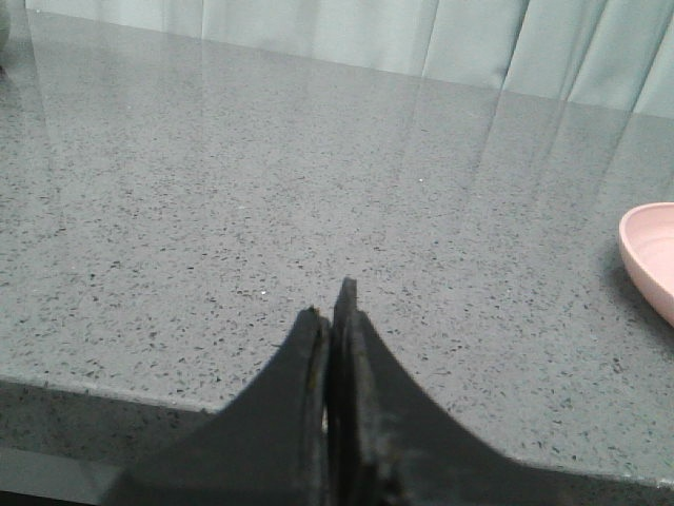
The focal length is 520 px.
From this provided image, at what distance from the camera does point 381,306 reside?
24.7 cm

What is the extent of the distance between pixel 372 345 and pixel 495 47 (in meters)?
0.735

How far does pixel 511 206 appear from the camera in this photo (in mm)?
380

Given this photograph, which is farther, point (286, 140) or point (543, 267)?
point (286, 140)

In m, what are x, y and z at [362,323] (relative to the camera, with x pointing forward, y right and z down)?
(0.110, 0.005, 0.020)

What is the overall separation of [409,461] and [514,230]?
0.997 ft

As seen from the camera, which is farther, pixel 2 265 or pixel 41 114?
pixel 41 114

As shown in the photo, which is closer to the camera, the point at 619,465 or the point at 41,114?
the point at 619,465

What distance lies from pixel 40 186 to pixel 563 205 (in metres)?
0.358

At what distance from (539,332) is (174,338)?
0.167 metres

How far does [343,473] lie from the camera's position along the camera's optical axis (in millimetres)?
86

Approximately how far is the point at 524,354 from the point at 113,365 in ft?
0.563

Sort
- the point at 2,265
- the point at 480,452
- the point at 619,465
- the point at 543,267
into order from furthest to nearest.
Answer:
the point at 543,267 → the point at 2,265 → the point at 619,465 → the point at 480,452

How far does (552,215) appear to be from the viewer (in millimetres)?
375

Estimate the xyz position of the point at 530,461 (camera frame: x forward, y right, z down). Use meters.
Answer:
(0.182, 0.067, 0.081)

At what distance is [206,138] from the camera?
408mm

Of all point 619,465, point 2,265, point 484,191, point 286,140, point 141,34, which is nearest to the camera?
point 619,465

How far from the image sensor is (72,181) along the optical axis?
312 mm

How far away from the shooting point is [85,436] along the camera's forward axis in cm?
18.7

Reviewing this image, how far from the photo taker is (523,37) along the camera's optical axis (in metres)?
0.733

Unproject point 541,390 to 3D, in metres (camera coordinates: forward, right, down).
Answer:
(0.214, 0.084, 0.066)

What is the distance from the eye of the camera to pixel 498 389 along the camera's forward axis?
0.690 ft
